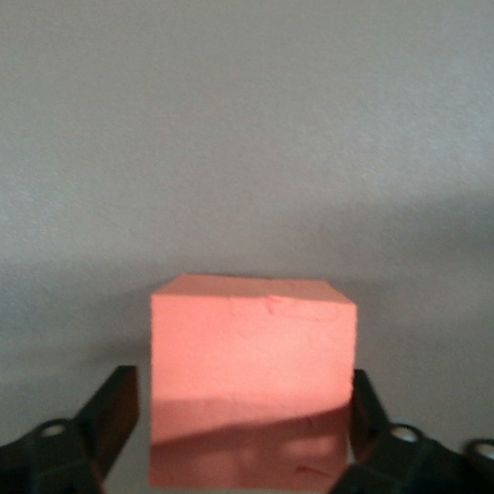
Depth aside, aligning with the block needs a move of 0 inches right and 1 inch up.
The block lies at roughly 5 inches from the camera.
